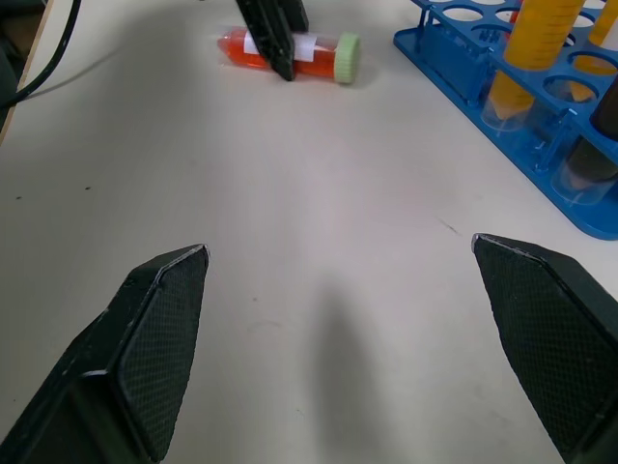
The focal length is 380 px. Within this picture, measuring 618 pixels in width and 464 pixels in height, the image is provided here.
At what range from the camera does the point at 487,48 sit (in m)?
0.245

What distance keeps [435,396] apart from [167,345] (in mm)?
118

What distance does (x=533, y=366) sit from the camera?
0.075 metres

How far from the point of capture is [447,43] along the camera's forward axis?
0.272 meters

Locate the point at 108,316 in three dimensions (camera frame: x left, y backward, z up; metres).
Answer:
(0.032, -0.063, -0.014)

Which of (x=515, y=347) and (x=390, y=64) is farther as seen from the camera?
(x=390, y=64)

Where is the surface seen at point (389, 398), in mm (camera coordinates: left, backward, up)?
(-34, -149, -66)

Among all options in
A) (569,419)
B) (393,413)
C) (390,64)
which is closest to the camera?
(569,419)

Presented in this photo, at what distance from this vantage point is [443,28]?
10.79 inches

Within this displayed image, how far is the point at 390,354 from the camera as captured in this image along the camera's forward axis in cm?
16.1

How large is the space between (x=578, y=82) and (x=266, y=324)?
0.227 m

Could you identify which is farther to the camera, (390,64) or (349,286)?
(390,64)

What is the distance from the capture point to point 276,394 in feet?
0.495

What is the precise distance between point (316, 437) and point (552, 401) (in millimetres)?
95

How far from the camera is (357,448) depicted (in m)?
0.139

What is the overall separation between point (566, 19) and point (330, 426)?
0.809ft

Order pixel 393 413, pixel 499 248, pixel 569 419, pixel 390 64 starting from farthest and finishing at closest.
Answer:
pixel 390 64, pixel 393 413, pixel 499 248, pixel 569 419

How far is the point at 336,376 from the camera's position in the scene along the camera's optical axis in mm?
155

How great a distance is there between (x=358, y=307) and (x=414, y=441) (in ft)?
0.191

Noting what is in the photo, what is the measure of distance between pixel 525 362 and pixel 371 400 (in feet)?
0.274

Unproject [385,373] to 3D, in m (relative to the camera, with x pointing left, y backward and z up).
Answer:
(-0.034, -0.156, -0.058)

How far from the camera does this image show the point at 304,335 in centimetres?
16.7

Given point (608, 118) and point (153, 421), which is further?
point (608, 118)
